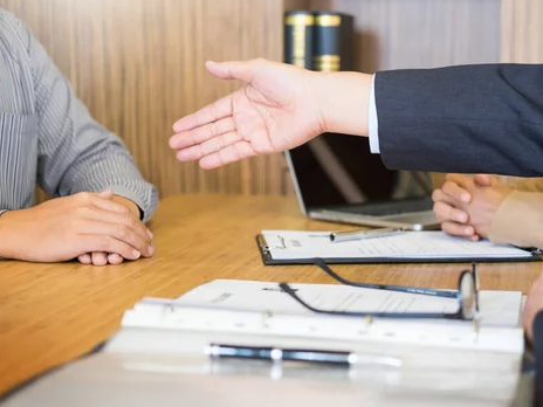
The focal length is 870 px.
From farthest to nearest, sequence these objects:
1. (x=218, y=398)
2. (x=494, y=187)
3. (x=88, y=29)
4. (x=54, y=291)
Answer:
(x=88, y=29), (x=494, y=187), (x=54, y=291), (x=218, y=398)

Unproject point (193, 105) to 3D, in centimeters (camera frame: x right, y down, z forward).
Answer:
(-18, -22, 199)

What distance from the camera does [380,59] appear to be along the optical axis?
2.12 metres

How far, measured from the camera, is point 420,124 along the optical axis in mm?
1041

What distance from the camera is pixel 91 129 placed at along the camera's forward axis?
1.69 meters

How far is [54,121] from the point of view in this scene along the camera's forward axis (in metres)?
1.69

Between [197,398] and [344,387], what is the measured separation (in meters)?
0.11

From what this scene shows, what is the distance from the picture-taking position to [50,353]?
75 cm

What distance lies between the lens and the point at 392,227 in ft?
4.71

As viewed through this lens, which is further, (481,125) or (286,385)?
(481,125)

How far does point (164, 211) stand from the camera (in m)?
1.69

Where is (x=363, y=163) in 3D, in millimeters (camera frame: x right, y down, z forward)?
(186, -82, 1761)

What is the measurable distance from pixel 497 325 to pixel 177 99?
4.40ft

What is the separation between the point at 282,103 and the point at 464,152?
0.78 feet

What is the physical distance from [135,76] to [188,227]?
0.63 m

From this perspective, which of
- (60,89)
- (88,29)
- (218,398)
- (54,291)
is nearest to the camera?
(218,398)

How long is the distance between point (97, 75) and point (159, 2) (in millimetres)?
224

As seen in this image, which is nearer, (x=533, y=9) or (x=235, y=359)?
(x=235, y=359)

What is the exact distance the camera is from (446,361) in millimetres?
676

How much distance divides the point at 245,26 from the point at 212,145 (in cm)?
83

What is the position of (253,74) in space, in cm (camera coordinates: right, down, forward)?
(-2, -16, 111)

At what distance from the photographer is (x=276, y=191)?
2010 millimetres
